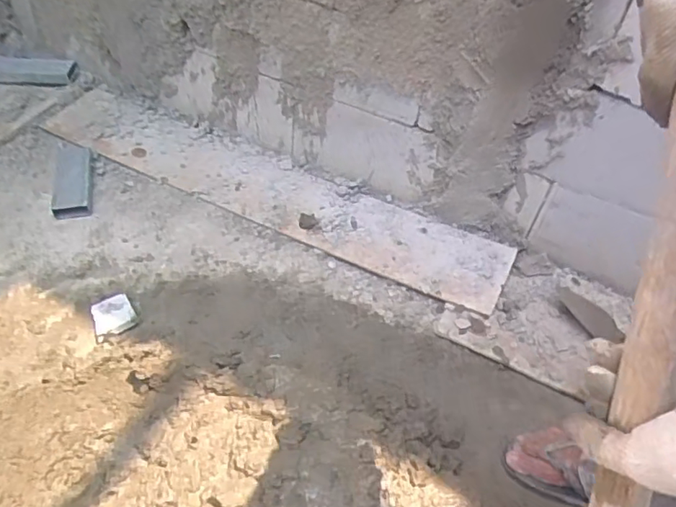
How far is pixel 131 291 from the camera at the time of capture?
1.11 metres

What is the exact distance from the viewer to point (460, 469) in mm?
928

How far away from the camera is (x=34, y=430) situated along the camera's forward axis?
34.21 inches

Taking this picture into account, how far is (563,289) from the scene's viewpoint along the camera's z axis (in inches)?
47.18

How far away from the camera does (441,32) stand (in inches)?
40.05

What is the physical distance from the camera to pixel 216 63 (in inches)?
50.72

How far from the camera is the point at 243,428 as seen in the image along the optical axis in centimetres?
90.1

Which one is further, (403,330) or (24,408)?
(403,330)

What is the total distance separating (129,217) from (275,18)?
0.52 metres

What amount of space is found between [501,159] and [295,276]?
478 mm

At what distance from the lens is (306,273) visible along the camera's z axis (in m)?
1.19

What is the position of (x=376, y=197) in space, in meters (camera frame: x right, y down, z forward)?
(0.089, -0.129, 1.312)

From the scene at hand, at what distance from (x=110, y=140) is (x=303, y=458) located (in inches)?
36.29

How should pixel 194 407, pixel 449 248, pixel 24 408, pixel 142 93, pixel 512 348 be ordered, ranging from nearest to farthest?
pixel 24 408, pixel 194 407, pixel 512 348, pixel 449 248, pixel 142 93

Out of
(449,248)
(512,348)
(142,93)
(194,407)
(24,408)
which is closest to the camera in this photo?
(24,408)

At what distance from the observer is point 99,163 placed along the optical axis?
4.322 feet

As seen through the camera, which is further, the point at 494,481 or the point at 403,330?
the point at 403,330

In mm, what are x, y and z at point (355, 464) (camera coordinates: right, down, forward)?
(26, 311, 835)

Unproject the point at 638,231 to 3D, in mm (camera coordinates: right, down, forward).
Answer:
(604, -44, 1137)

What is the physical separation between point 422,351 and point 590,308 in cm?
37.8

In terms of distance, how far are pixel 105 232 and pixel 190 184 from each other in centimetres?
21.8

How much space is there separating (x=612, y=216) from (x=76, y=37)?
131.5 centimetres

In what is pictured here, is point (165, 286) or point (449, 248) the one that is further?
point (449, 248)
